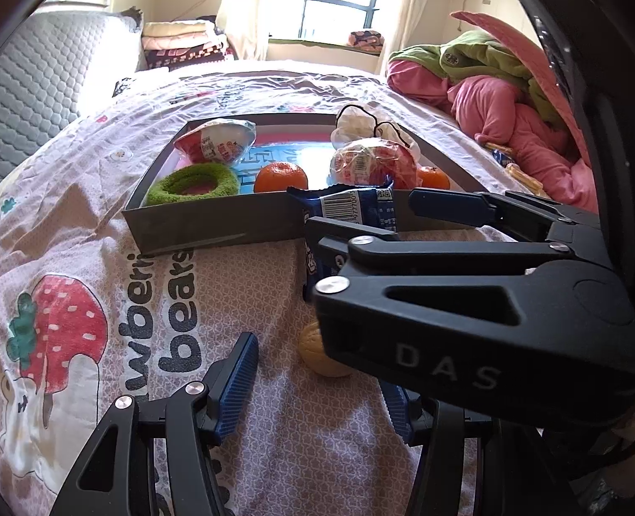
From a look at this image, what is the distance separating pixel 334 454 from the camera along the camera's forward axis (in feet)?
0.282

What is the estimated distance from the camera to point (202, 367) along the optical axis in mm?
106

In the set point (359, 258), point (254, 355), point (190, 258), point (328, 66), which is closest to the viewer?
point (359, 258)

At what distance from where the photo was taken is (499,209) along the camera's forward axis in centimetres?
10.9

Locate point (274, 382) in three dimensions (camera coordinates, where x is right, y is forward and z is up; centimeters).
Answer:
(-2.0, 10.7, -5.7)

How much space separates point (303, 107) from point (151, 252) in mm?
419

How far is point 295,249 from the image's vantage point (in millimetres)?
165

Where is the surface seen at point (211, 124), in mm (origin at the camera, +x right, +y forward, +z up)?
(-95, 195, 121)

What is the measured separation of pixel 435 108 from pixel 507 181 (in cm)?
60.5

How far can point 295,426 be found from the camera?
94mm

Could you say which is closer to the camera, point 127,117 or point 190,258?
point 190,258

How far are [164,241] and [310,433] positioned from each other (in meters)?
0.146

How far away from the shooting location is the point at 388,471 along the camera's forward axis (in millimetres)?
79

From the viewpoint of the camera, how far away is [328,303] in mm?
55

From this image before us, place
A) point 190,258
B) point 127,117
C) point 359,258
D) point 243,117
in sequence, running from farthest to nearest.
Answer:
point 127,117, point 243,117, point 190,258, point 359,258

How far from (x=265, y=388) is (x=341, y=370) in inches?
1.42

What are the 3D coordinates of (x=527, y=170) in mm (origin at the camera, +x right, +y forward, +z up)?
(526, 455, 228)

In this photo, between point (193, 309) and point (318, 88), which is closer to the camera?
point (193, 309)

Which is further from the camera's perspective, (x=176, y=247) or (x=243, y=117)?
(x=243, y=117)

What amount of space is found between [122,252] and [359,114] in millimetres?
263

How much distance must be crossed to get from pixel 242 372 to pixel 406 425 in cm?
6.2

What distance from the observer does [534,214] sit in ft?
0.280

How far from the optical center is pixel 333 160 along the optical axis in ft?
0.657
